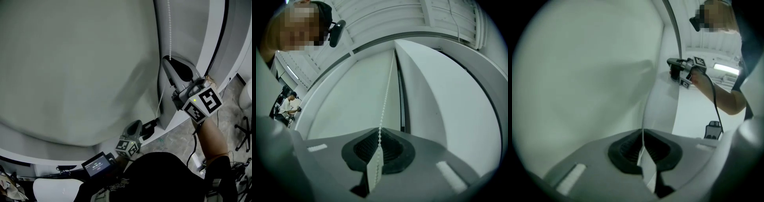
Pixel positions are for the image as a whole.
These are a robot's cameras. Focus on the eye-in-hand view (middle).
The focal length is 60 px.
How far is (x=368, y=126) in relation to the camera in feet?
0.630

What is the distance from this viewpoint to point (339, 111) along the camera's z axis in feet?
0.961

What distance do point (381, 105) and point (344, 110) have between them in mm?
212

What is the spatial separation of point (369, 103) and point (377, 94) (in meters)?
0.058

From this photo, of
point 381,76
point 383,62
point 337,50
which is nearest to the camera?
point 381,76

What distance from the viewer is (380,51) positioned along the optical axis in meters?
0.865

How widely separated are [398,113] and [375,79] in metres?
0.255

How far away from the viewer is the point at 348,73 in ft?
2.193

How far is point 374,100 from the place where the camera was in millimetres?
257

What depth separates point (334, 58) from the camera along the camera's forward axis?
105.8cm

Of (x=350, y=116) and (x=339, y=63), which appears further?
(x=339, y=63)

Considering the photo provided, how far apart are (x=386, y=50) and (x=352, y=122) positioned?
1125 millimetres

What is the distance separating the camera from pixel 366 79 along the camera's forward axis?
396mm

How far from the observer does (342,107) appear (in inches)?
12.10

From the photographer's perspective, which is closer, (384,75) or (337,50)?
(384,75)

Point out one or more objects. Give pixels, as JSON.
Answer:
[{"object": "white beaded chain", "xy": [386, 99]}]

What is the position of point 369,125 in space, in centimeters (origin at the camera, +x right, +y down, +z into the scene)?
(-4.3, 8.8, 19.6)

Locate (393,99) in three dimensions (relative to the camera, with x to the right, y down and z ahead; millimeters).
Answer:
(48, -1, 232)
